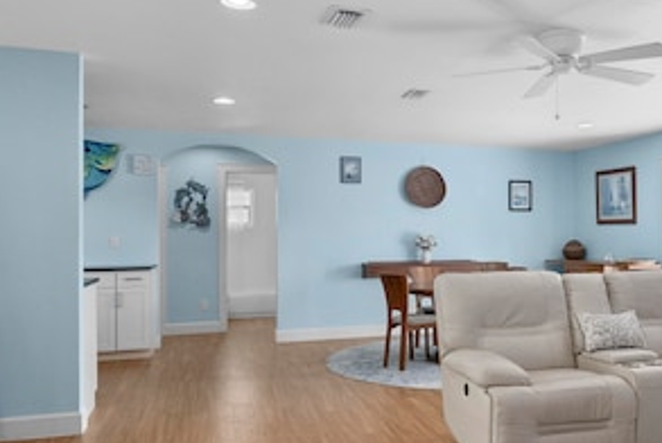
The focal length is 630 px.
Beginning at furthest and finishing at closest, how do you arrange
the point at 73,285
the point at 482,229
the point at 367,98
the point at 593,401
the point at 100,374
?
the point at 482,229 → the point at 100,374 → the point at 367,98 → the point at 73,285 → the point at 593,401

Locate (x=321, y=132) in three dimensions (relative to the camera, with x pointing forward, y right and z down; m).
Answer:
(6.98, -0.03, -0.95)

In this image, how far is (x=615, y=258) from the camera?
709 centimetres

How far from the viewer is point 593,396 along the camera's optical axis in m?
2.90

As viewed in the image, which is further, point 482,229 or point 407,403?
point 482,229

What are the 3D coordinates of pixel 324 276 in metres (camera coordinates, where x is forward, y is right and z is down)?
(7.47, -0.02, 0.66)

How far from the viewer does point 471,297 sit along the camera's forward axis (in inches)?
140

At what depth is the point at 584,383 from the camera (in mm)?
2975

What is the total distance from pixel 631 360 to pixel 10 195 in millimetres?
3742

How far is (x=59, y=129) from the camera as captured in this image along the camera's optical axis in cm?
419

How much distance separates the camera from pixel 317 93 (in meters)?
5.12

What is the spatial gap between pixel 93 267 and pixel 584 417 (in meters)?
5.32

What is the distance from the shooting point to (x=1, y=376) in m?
4.16

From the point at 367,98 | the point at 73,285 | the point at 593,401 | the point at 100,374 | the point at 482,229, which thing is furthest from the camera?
the point at 482,229

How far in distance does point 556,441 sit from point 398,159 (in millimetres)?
5087

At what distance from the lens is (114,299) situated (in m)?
6.73

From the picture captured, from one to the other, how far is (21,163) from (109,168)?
286 centimetres

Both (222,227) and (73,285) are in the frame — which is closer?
(73,285)

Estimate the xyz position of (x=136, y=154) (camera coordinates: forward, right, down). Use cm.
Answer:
(711, -193, -67)

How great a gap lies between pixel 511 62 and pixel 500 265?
3.84 m

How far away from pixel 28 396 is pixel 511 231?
18.6 ft

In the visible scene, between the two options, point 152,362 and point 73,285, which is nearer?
point 73,285

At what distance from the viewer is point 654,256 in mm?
6435
